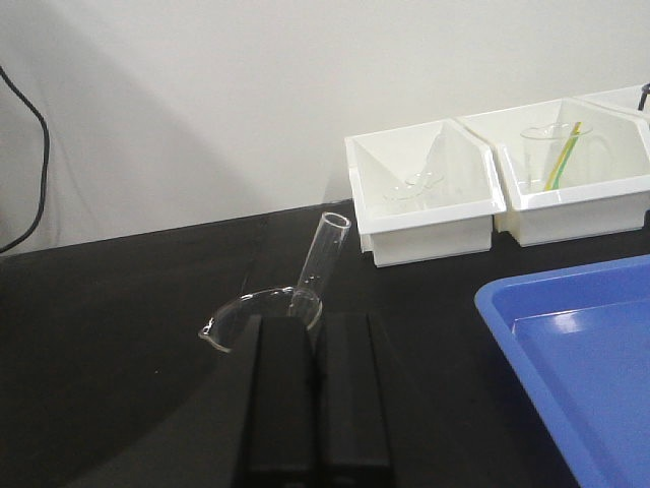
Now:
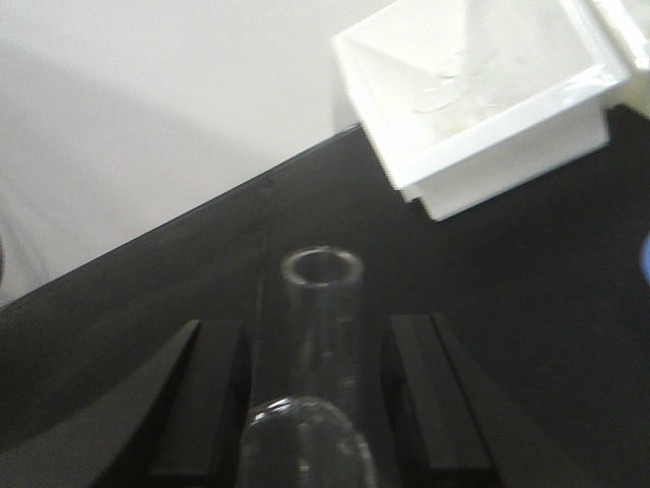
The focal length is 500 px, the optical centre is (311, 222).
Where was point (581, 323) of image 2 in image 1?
[441, 329]
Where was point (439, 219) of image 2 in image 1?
[379, 265]
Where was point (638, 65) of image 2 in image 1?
[513, 207]
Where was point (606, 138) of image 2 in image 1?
[490, 245]
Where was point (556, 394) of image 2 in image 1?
[416, 356]
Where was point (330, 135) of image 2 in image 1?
[319, 203]
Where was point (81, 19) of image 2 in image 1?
[175, 67]
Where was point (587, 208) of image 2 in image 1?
[467, 278]
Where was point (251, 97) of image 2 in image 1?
[272, 157]
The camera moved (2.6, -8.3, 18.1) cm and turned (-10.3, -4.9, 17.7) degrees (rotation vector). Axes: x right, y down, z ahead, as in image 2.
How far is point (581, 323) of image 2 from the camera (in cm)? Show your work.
Match in image 1: (441, 329)
Lens distortion: small
Corrected for the turn = (441, 329) rotated by (10.3, 4.9, -17.7) degrees = (498, 189)
Disparity in y = 189 - 323 = -134 px
Pixels from centre = 189 - 222 = -33 px
Depth = (focal length × move down - pixels from centre × move ahead) / disparity = (500 × (-8.3) - (-33) × 18.1) / (-134) = (-4150 - (-597.3)) / (-134) = -3552.7 / (-134) = 26.5 cm
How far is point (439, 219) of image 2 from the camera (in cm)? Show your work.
Match in image 1: (379, 265)
Lens distortion: small
Corrected for the turn = (379, 265) rotated by (10.3, 4.9, -17.7) degrees = (419, 146)
Disparity in y = 146 - 219 = -73 px
Pixels from centre = 146 - 222 = -76 px
Depth = (focal length × move down - pixels from centre × move ahead) / disparity = (500 × (-8.3) - (-76) × 18.1) / (-73) = (-4150 - (-1375.6)) / (-73) = -2774.4 / (-73) = 38.0 cm
